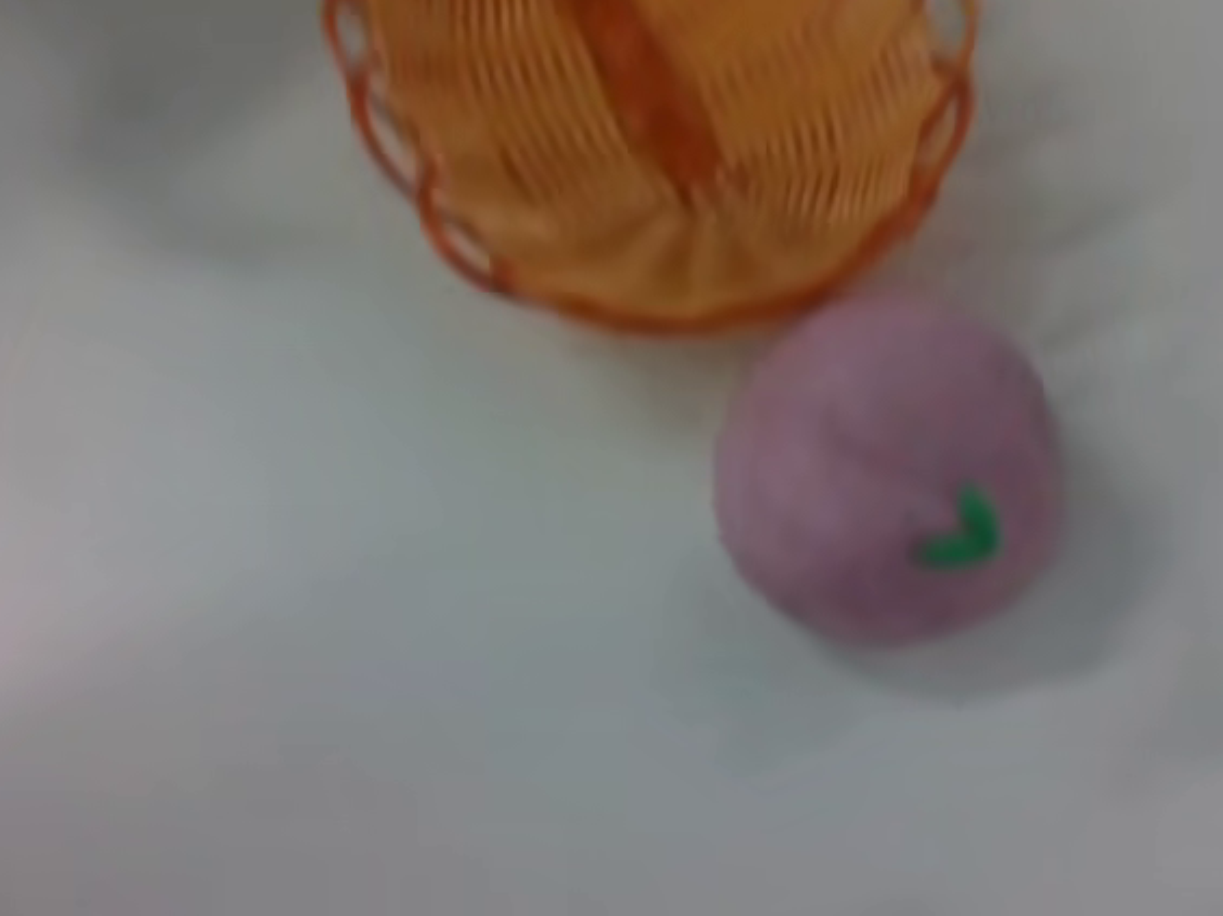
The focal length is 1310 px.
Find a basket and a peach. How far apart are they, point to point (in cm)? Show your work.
Basket: at (639, 83), depth ≈ 29.9 cm
Peach: at (890, 466), depth ≈ 21.9 cm
Gap in the image plane ≈ 9.3 cm
Depth gap = 29.9 - 21.9 = 8.0 cm
Distance = √(gap in the image plane² + depth gap²) = √(9.3² + 8.0²) = 12.3 cm
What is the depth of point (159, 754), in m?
0.262
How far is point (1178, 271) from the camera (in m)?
0.272
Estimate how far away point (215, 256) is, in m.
0.304
